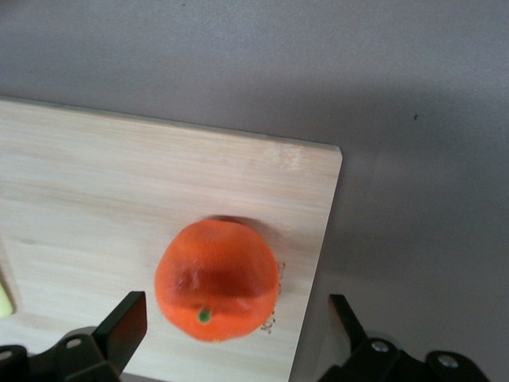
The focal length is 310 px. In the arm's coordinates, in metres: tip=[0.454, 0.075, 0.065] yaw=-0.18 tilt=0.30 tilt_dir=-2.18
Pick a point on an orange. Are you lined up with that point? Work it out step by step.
Orange: at (218, 280)
Where the gripper would land: (239, 305)
Gap right in the picture ≈ -0.011 m
Gap up in the picture ≈ 0.014 m
Picture right, in the arm's axes = (cos(yaw), sin(yaw)) = (cos(-0.18), sin(-0.18)) = (0.984, -0.179)
Picture up, in the arm's axes = (-sin(yaw), cos(yaw)) = (0.179, 0.984)
Move = gap right × picture right + gap up × picture up = -0.011 × (0.984, -0.179) + 0.014 × (0.179, 0.984) = (-0.008, 0.016) m
Target = tip + move = (0.454, 0.075) + (-0.008, 0.016) = (0.446, 0.091) m
Distance to move = √((-0.008)² + 0.016²) = 0.018 m
Lined up (within 0.02 m)? 0.018 < 0.02, so yes
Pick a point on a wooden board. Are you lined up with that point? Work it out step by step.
Wooden board: at (99, 187)
Where the gripper would land: (239, 305)
Gap right in the picture ≈ -0.106 m
Gap up in the picture ≈ 0.047 m
Picture right, in the arm's axes = (cos(yaw), sin(yaw)) = (cos(-0.18), sin(-0.18)) = (0.984, -0.179)
Picture up, in the arm's axes = (-sin(yaw), cos(yaw)) = (0.179, 0.984)
Move = gap right × picture right + gap up × picture up = -0.106 × (0.984, -0.179) + 0.047 × (0.179, 0.984) = (-0.096, 0.065) m
Target = tip + move = (0.454, 0.075) + (-0.096, 0.065) = (0.358, 0.140) m
Distance to move = √((-0.096)² + 0.065²) = 0.116 m
Lined up (within 0.02 m)? 0.116 ≥ 0.02, so no
